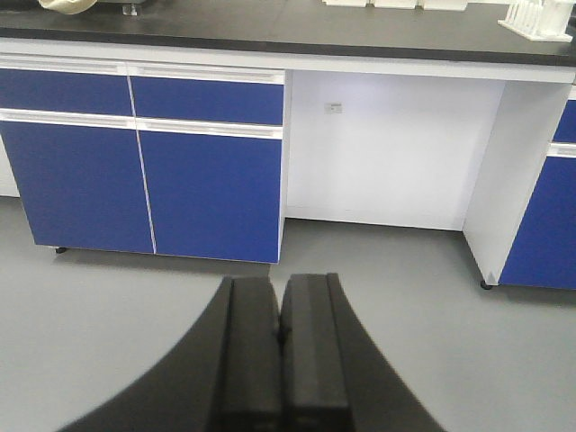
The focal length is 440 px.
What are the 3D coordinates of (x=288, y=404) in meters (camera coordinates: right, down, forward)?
(0.001, 0.035, 0.076)

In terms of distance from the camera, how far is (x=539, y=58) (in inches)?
38.61

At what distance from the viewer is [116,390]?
107.9 cm

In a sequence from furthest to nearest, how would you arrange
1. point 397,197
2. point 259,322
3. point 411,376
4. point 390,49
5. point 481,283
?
point 397,197 → point 481,283 → point 411,376 → point 390,49 → point 259,322

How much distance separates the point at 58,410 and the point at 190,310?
394mm

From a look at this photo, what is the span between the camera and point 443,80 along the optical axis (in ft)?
4.543

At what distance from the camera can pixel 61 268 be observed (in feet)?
4.661

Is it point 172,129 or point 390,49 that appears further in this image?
point 172,129

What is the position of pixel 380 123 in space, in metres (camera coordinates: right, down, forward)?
(0.331, -0.233, 1.473)

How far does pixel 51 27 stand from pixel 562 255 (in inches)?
57.41

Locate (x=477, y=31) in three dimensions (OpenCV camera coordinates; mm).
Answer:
(519, -430, 1187)

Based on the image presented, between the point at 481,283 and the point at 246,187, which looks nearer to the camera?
the point at 246,187

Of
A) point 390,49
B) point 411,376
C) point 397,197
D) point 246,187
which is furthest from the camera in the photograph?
point 397,197

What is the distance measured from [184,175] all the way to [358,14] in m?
0.695

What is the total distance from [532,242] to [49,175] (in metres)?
1.380

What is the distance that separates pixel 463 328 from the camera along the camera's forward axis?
1.251 meters

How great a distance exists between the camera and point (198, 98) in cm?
113.2

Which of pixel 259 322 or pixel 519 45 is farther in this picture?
pixel 519 45

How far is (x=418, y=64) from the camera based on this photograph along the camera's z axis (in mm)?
1009

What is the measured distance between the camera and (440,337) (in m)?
1.219

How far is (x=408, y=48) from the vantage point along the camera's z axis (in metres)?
1.012

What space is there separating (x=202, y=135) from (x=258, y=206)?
255 mm

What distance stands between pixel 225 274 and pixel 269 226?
9.37 inches
